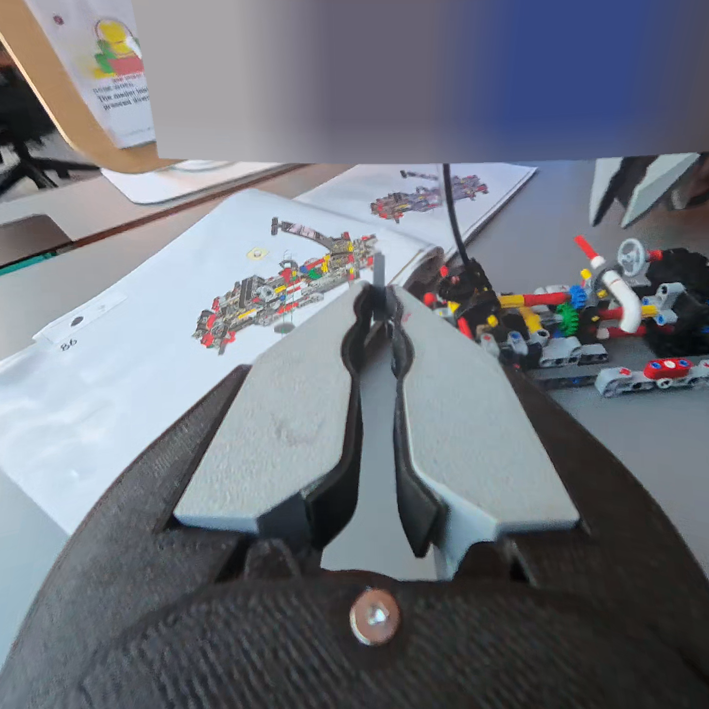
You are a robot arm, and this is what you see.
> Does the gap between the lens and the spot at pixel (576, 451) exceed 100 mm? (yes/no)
no
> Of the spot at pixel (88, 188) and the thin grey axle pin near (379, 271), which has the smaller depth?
the thin grey axle pin near (379, 271)
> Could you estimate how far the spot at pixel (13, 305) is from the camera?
338 mm
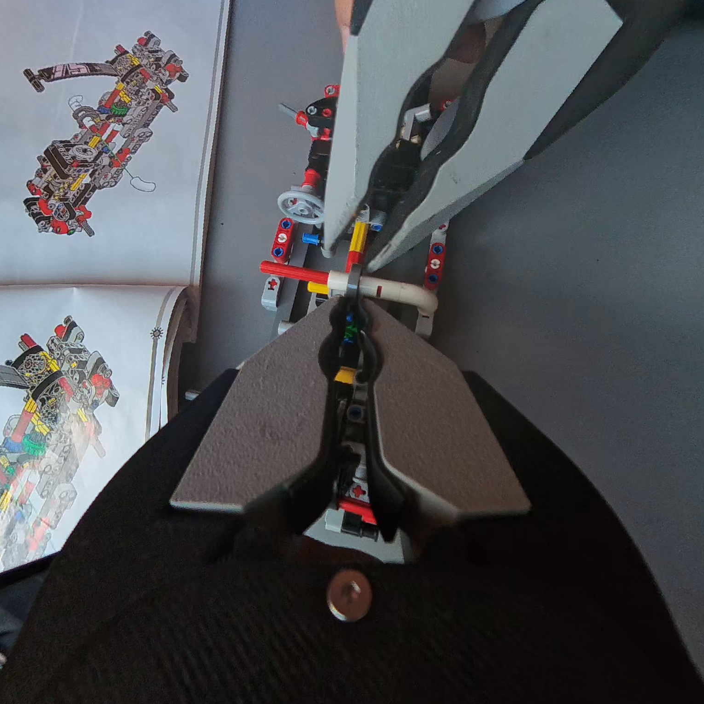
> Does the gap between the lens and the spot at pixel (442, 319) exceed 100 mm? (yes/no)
yes
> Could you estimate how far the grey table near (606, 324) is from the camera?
194 mm
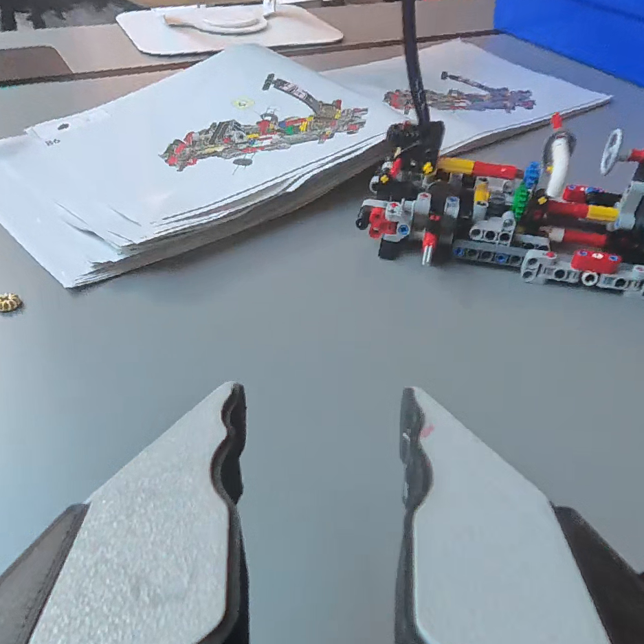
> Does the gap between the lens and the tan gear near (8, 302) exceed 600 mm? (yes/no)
no
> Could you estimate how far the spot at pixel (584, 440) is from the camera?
228 mm
